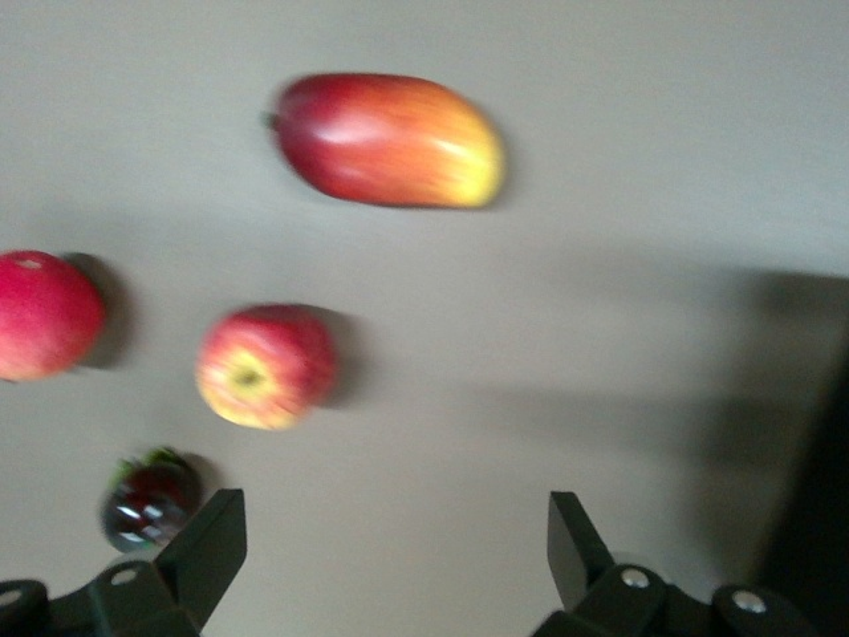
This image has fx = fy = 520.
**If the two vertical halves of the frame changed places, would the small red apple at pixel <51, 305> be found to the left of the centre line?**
No

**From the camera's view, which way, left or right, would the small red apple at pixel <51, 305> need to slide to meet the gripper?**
Right

